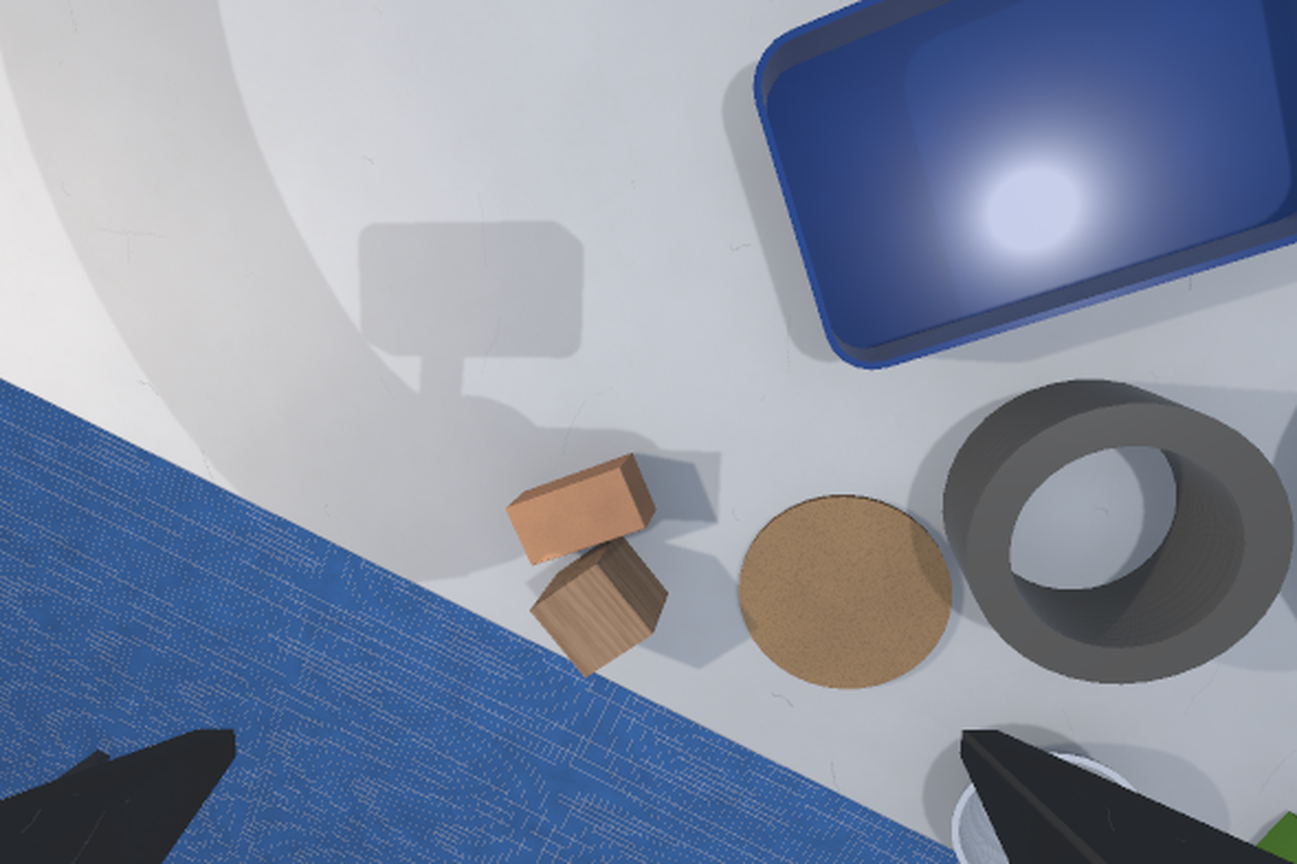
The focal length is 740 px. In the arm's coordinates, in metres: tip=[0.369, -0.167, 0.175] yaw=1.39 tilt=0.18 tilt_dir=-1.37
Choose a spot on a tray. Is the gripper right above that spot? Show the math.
Tray: pixel (1080, 119)
Where the gripper would land: (730, 420)
Offset right in the image ≈ 0.125 m
Offset up in the image ≈ 0.119 m
Image right, in the arm's axes = (cos(yaw), sin(yaw)) = (cos(1.39), sin(1.39)) = (0.180, 0.984)
Image up, in the arm's axes = (-sin(yaw), cos(yaw)) = (-0.984, 0.180)
Move = offset right × image right + offset up × image up = 0.125 × (0.180, 0.984) + 0.119 × (-0.984, 0.180) = (-0.095, 0.144) m
New position = tip + move = (0.369, -0.167) + (-0.095, 0.144) = (0.274, -0.023) m
Distance to move = √((-0.095)² + 0.144²) = 0.173 m
Lined up (within 0.02 m)? 0.173 ≥ 0.02, so no
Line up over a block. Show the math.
Block: pixel (581, 508)
Where the gripper would land: (730, 420)
Offset right in the image ≈ -0.060 m
Offset up in the image ≈ -0.035 m
Image right, in the arm's axes = (cos(yaw), sin(yaw)) = (cos(1.39), sin(1.39)) = (0.180, 0.984)
Image up, in the arm's axes = (-sin(yaw), cos(yaw)) = (-0.984, 0.180)
Move = offset right × image right + offset up × image up = -0.060 × (0.180, 0.984) + (-0.035) × (-0.984, 0.180) = (0.024, -0.065) m
New position = tip + move = (0.369, -0.167) + (0.024, -0.065) = (0.393, -0.232) m
Distance to move = √(0.024² + (-0.065)²) = 0.069 m
Lined up to begin with (within 0.02 m)? 0.069 ≥ 0.02, so no
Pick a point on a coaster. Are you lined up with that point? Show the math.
Coaster: pixel (845, 592)
Where the gripper would land: (730, 420)
Offset right in the image ≈ 0.053 m
Offset up in the image ≈ -0.075 m
Image right, in the arm's axes = (cos(yaw), sin(yaw)) = (cos(1.39), sin(1.39)) = (0.180, 0.984)
Image up, in the arm's axes = (-sin(yaw), cos(yaw)) = (-0.984, 0.180)
Move = offset right × image right + offset up × image up = 0.053 × (0.180, 0.984) + (-0.075) × (-0.984, 0.180) = (0.083, 0.039) m
New position = tip + move = (0.369, -0.167) + (0.083, 0.039) = (0.452, -0.128) m
Distance to move = √(0.083² + 0.039²) = 0.092 m
Lined up (within 0.02 m)? 0.092 ≥ 0.02, so no
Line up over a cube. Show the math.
Cube: pixel (601, 605)
Where the gripper would land: (730, 420)
Offset right in the image ≈ -0.048 m
Offset up in the image ≈ -0.073 m
Image right, in the arm's axes = (cos(yaw), sin(yaw)) = (cos(1.39), sin(1.39)) = (0.180, 0.984)
Image up, in the arm's axes = (-sin(yaw), cos(yaw)) = (-0.984, 0.180)
Move = offset right × image right + offset up × image up = -0.048 × (0.180, 0.984) + (-0.073) × (-0.984, 0.180) = (0.063, -0.060) m
New position = tip + move = (0.369, -0.167) + (0.063, -0.060) = (0.432, -0.227) m
Distance to move = √(0.063² + (-0.060)²) = 0.087 m
Lined up to begin with (within 0.02 m)? 0.087 ≥ 0.02, so no
